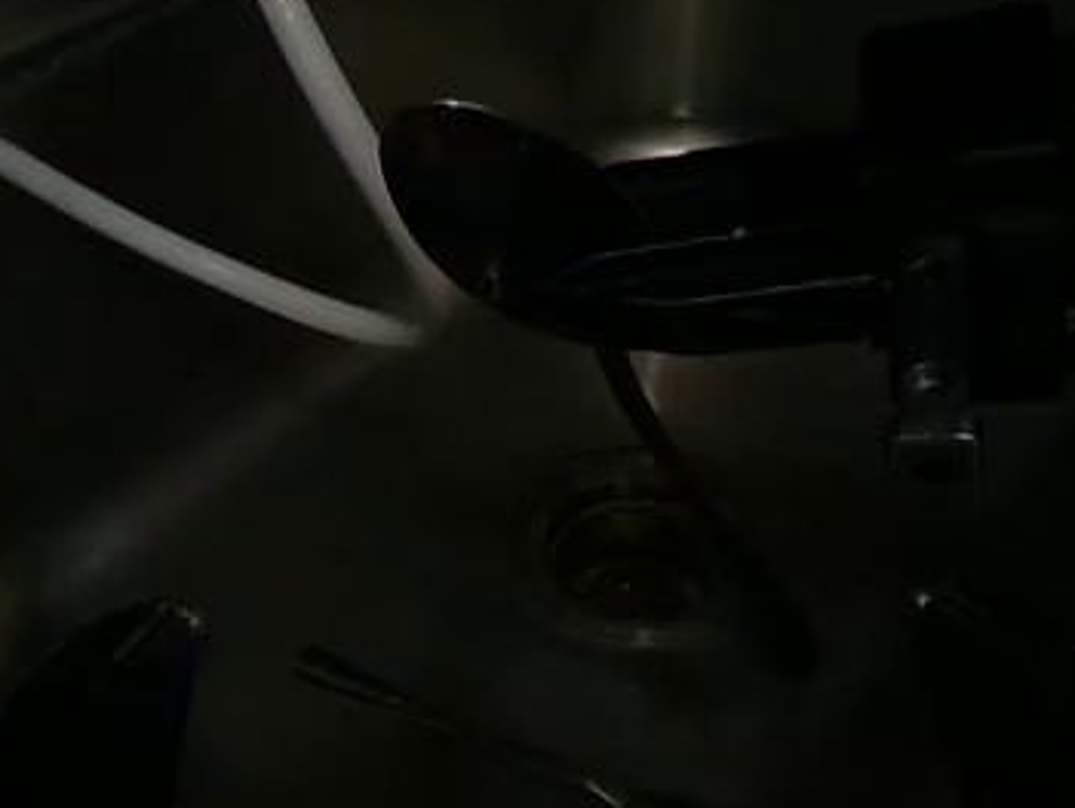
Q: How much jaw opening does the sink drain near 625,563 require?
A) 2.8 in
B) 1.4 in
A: A) 2.8 in
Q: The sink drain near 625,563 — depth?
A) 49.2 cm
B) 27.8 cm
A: A) 49.2 cm
